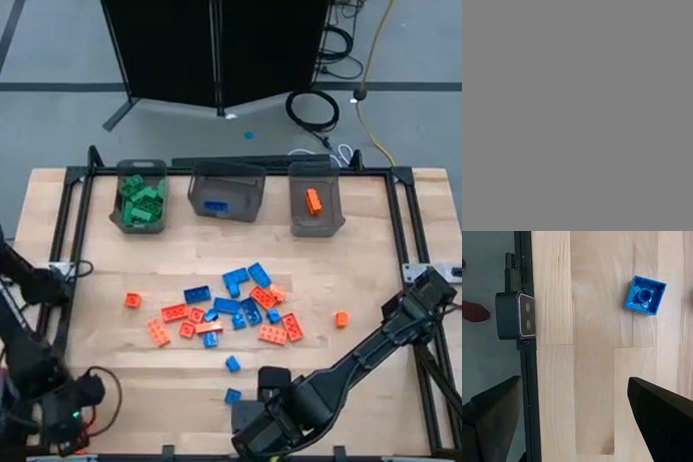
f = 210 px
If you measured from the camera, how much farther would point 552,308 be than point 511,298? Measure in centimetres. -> 5.1
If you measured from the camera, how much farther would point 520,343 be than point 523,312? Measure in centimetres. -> 4.8
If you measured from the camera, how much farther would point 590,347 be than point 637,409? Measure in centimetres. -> 14.6
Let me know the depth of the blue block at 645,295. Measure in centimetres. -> 21.6
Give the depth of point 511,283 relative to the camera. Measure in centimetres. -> 20.3
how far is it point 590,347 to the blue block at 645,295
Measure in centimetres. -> 8.1
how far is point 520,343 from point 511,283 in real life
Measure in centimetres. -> 7.4
